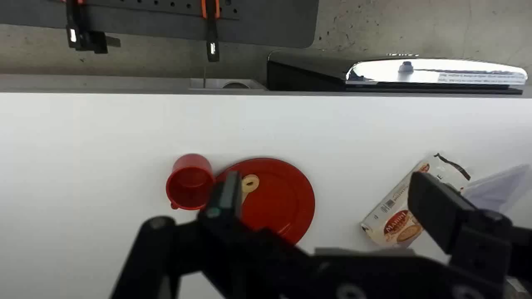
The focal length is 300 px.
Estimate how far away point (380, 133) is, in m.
0.68
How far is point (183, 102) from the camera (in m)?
0.59
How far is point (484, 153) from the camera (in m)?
0.74
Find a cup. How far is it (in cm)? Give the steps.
Location: (191, 181)
Endpoints: (181, 208), (200, 154)
Size in pixels = √((200 − 181)² + (208 − 154)²) = 57 px
True size ≈ 10.8 cm
Depth = focal length × true size ÷ size in pixels = 300 × 10.8 ÷ 57 = 56.8 cm
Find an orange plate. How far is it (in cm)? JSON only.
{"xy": [277, 208], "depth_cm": 68.6}
